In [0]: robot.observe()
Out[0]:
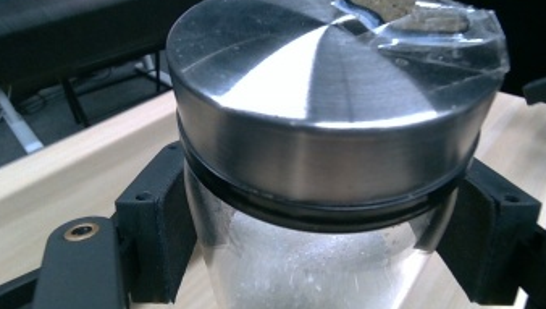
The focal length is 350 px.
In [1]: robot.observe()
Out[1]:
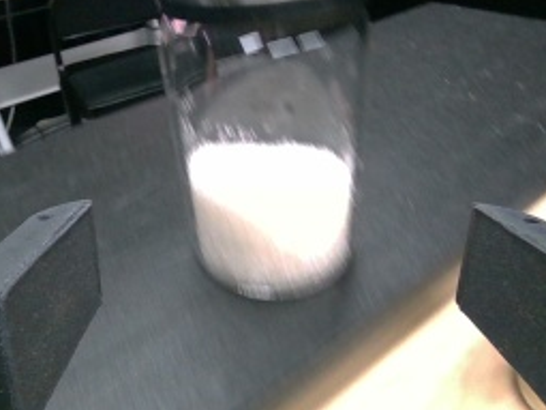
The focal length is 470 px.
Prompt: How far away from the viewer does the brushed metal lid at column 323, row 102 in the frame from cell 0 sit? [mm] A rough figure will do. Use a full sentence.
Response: The brushed metal lid at column 323, row 102 in the frame from cell 0 appears at a camera distance of 52 millimeters.

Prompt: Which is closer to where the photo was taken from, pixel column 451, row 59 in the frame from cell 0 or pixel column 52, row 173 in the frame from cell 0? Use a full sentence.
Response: In the depth comparison of pixel column 451, row 59 in the frame from cell 0 and pixel column 52, row 173 in the frame from cell 0, the closer one is pixel column 451, row 59 in the frame from cell 0.

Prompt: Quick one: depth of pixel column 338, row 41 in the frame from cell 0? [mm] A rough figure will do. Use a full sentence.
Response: Pixel column 338, row 41 in the frame from cell 0 has a depth from the camera of 64 millimeters.

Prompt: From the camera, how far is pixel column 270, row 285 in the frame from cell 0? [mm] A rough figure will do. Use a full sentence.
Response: The range from the camera to pixel column 270, row 285 in the frame from cell 0 is 75 millimeters.

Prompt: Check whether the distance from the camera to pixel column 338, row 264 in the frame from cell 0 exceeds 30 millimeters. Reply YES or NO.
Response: YES

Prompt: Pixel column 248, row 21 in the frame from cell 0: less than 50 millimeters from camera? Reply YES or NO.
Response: NO

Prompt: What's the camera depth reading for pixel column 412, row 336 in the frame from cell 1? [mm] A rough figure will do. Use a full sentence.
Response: Along the camera's viewing axis, pixel column 412, row 336 in the frame from cell 1 is 365 millimeters out.

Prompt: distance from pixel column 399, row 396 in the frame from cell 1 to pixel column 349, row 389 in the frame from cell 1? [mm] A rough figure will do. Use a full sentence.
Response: Pixel column 399, row 396 in the frame from cell 1 and pixel column 349, row 389 in the frame from cell 1 sit about 33 millimeters from each other.

